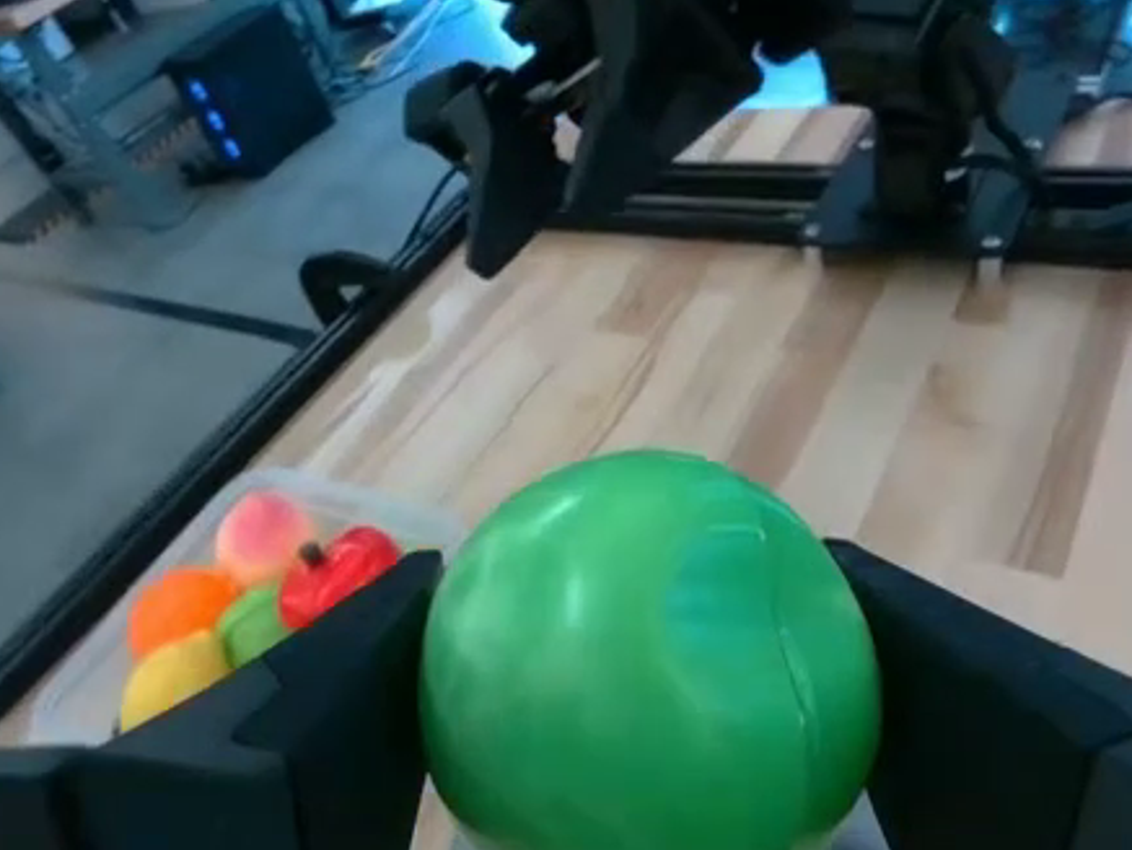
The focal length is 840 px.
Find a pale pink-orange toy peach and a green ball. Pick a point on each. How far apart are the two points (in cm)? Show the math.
Pale pink-orange toy peach: pixel (268, 529), depth ≈ 41.5 cm
Green ball: pixel (654, 685), depth ≈ 6.9 cm
Difference across the image ≈ 15.0 cm
Depth difference = 41.5 − 6.9 = 34.6 cm
Straight-line distance = √(difference across the image² + depth difference²) = √(15.0² + 34.6²) = 37.7 cm
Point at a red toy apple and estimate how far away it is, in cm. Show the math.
Location: (343, 563)
Edge pixels: (280, 602), (381, 534)
Span in the image = √((381 − 280)² + (602 − 534)²) = 122 px
Real span ≈ 5.0 cm
Depth = focal length × real span / span in the image = 840 × 5.0 / 122 = 34.4 cm
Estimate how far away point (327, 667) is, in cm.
7.3
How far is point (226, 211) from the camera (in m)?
3.294
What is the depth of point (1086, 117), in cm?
56.4
